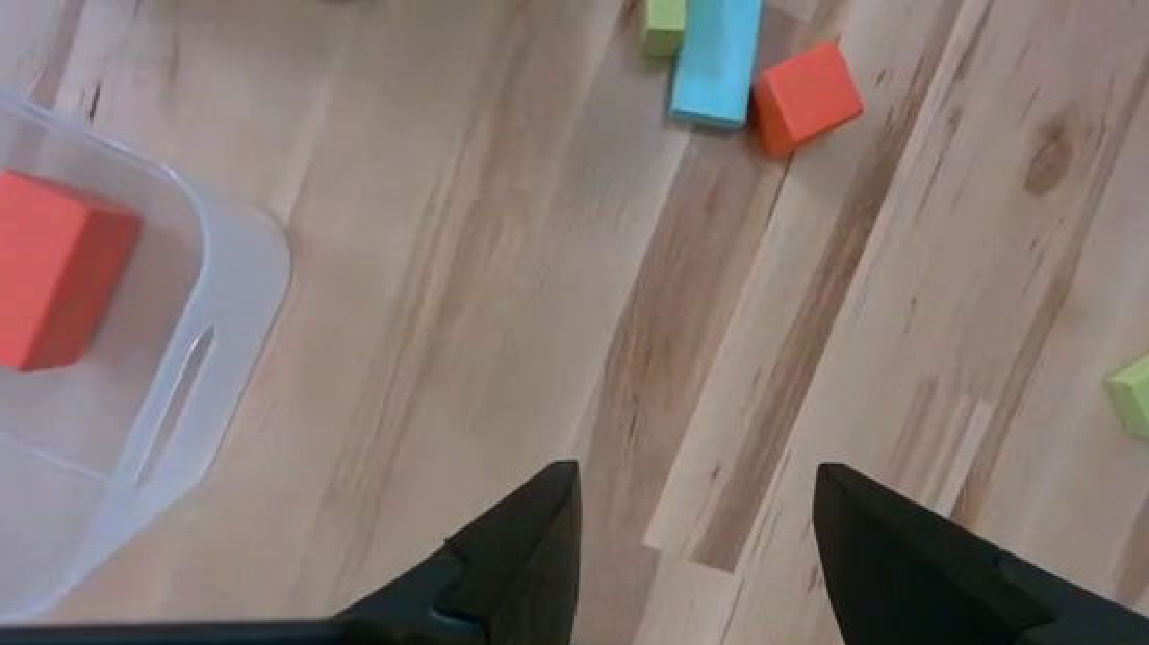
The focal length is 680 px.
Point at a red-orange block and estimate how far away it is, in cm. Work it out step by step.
Pixel: (50, 267)
Opposite edges: (20, 371), (70, 186)
Size in pixels = √((70 - 20)² + (371 - 186)²) = 192 px
Real size ≈ 6.5 cm
Depth = focal length × real size / size in pixels = 680 × 6.5 / 192 = 23.0 cm
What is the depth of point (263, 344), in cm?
26.3
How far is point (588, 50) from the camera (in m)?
0.267
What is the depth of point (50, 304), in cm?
22.4
